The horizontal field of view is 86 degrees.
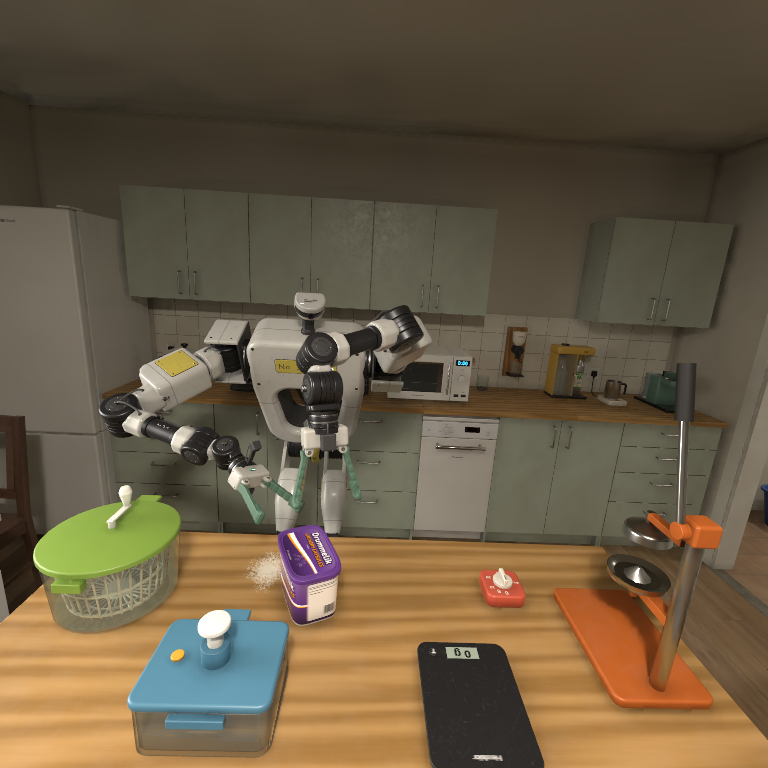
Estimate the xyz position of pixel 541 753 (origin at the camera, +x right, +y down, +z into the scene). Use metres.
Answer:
(0.243, 0.569, 0.630)

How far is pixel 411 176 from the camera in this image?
260.0 centimetres

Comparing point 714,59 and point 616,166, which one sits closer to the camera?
point 714,59

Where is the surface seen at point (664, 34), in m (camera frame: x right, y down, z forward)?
(0.999, -1.245, 1.457)

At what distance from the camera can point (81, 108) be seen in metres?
2.465

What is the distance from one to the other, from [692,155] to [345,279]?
235.4cm

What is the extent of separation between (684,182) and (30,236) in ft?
12.384

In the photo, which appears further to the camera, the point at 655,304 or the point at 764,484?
the point at 764,484

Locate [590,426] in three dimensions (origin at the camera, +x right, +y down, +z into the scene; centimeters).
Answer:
(122.1, 25.1, 241.8)

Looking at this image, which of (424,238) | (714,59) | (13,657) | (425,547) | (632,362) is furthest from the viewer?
(632,362)

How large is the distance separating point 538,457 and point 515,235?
144.4 centimetres

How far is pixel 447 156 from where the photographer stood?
2.577 metres

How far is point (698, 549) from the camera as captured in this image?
651 millimetres

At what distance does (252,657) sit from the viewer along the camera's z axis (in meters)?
0.650

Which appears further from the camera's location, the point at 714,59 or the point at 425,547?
the point at 714,59

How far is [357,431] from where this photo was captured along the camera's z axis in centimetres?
239.2

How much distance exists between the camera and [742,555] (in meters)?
2.656

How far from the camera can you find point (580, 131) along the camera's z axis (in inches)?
93.44

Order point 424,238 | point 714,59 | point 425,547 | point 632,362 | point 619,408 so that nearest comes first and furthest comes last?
point 425,547, point 714,59, point 424,238, point 619,408, point 632,362

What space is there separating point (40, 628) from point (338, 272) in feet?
6.698

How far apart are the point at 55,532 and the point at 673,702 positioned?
1.204 meters

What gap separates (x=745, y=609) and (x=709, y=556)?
0.368 meters

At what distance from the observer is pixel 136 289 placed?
2438 mm
